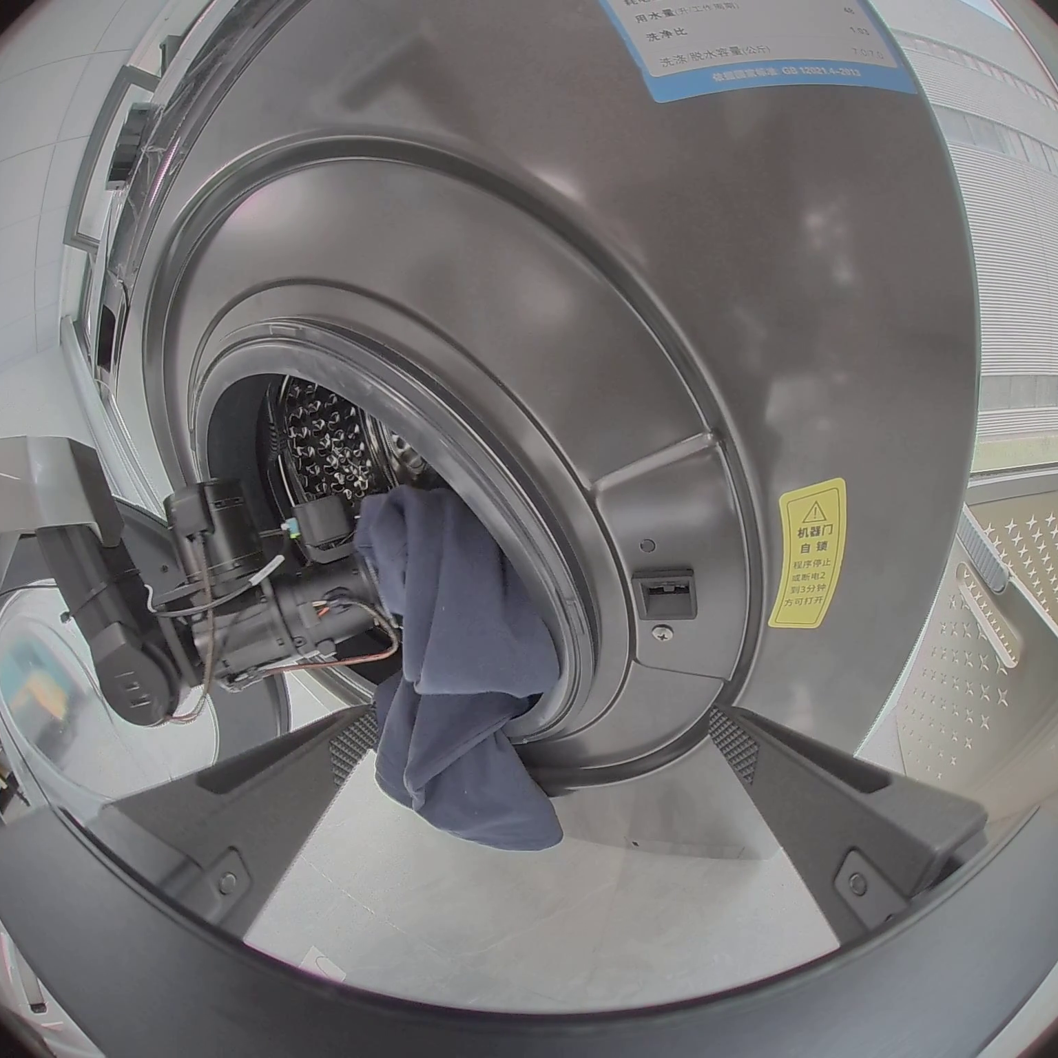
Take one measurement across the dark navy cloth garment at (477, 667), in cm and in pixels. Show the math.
Real size ≈ 7.4 cm
Opposite edges: (399, 674), (557, 660)
Size in pixels = √((557 − 399)² + (674 − 660)²) = 159 px
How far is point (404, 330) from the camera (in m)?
0.11
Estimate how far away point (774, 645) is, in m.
0.11
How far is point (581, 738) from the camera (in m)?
0.21
